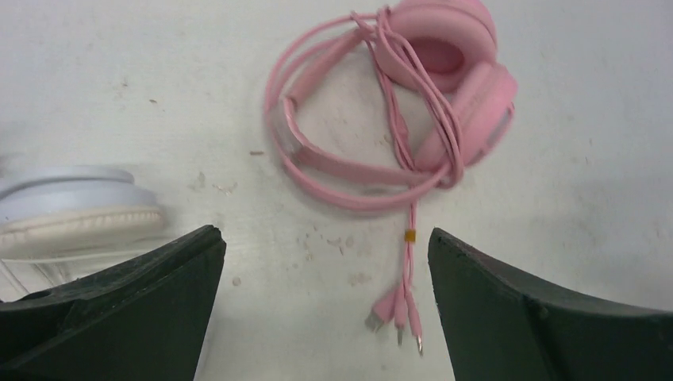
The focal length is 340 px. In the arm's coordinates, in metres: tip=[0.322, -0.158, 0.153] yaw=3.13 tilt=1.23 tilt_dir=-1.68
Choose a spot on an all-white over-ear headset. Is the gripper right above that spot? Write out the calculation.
All-white over-ear headset: pixel (73, 208)
Spot straight below the gripper: (284, 270)
Offset right in the image: about -0.127 m
Offset up in the image: about 0.020 m
Image right, in the arm's axes = (cos(yaw), sin(yaw)) = (cos(3.13), sin(3.13)) = (-1.000, 0.012)
Image up, in the arm's axes = (-sin(yaw), cos(yaw)) = (-0.012, -1.000)
Move = offset right * image right + offset up * image up = -0.127 * (-1.000, 0.012) + 0.020 * (-0.012, -1.000) = (0.127, -0.022) m
Target = tip + move = (0.322, -0.158) + (0.127, -0.022) = (0.449, -0.180) m
Length of the move = sqrt(0.127^2 + (-0.022)^2) = 0.129 m
Lined up (within 0.02 m)? 0.129 >= 0.02, so no
